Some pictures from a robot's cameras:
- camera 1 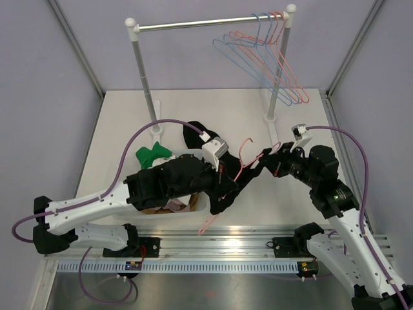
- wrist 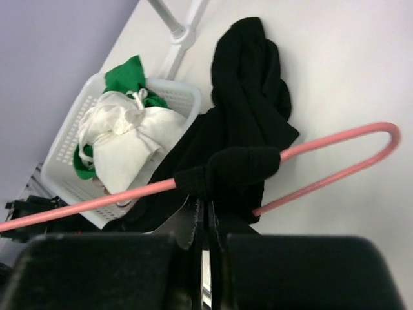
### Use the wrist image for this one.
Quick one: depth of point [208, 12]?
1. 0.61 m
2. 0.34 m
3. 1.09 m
1. 0.61 m

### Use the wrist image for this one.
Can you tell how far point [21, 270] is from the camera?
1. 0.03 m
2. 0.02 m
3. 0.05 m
1. 0.03 m

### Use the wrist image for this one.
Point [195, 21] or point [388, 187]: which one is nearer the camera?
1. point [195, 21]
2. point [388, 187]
2. point [388, 187]

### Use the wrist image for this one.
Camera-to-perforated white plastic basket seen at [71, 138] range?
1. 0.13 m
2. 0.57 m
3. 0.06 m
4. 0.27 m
2. 0.57 m

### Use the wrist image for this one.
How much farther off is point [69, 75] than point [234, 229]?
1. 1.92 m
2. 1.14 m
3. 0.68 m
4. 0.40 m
3. 0.68 m

